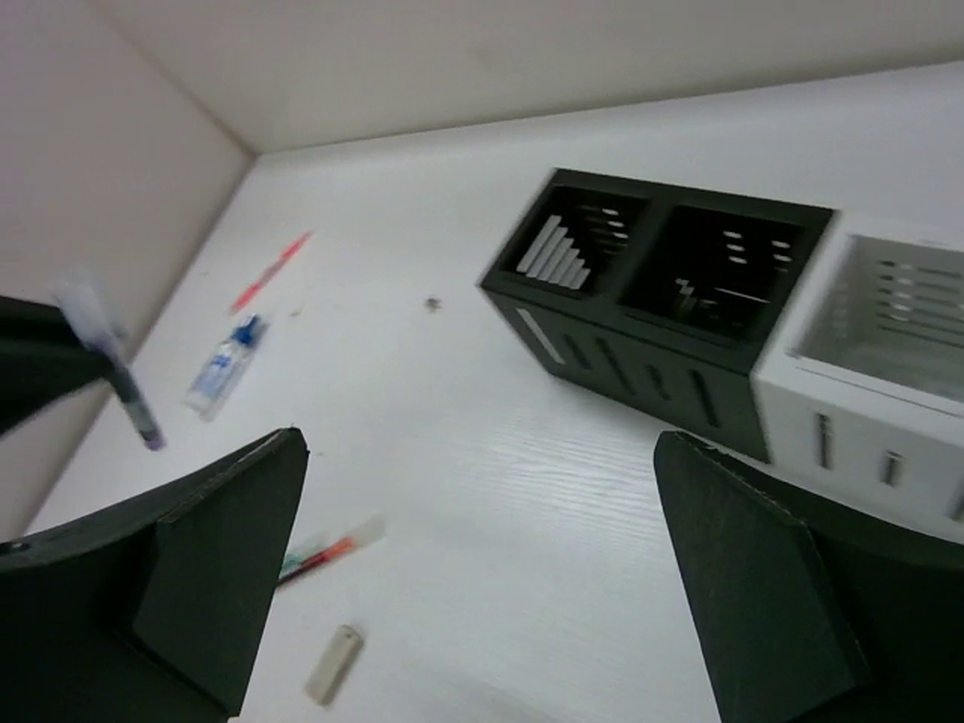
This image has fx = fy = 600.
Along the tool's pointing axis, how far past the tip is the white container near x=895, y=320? Something like 15.4 cm.
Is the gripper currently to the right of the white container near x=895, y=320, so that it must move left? no
